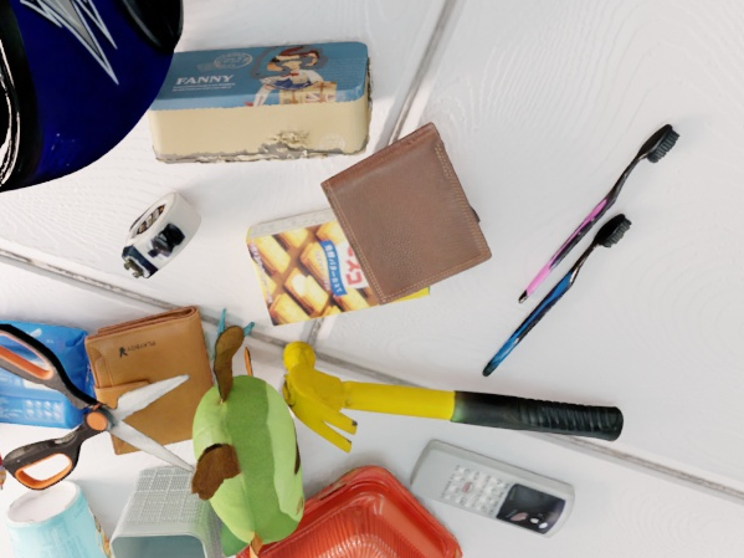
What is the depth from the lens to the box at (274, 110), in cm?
86.9
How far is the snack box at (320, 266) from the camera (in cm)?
96.1
